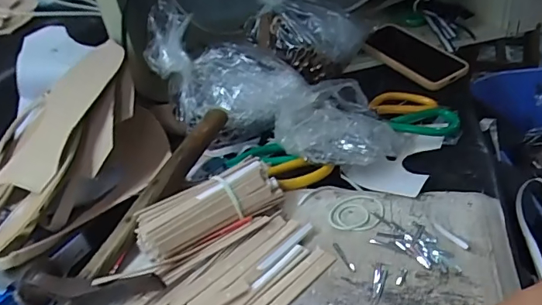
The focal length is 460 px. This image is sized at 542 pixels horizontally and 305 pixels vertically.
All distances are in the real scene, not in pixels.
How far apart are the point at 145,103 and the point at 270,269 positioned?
313 mm

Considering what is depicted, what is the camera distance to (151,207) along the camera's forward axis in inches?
15.27

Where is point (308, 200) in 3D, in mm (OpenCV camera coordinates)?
(35, 45, 418)

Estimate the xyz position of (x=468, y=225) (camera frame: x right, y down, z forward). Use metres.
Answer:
(0.164, 0.061, 0.362)

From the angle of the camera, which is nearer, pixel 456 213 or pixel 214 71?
pixel 456 213

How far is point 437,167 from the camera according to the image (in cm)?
46.0

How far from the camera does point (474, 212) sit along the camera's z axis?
37.3 centimetres

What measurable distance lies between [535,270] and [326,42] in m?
0.364

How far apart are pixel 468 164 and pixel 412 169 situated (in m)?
0.061

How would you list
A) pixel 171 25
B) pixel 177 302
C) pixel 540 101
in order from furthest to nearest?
pixel 540 101 → pixel 171 25 → pixel 177 302

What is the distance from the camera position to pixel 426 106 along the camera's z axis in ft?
1.776

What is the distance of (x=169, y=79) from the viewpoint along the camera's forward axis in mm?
530

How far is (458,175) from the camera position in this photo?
44.7cm

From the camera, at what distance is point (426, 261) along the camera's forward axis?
0.334 m

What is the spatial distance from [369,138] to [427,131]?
0.242ft

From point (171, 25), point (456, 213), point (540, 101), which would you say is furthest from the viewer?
point (540, 101)

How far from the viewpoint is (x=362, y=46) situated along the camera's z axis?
2.111ft

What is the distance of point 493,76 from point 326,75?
360 millimetres

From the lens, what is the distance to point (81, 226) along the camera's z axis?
43.3 centimetres

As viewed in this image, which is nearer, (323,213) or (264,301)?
(264,301)

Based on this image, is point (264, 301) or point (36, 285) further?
point (36, 285)

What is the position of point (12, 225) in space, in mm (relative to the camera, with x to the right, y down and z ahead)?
(-227, 65, 432)

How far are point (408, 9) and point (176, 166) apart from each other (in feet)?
1.637
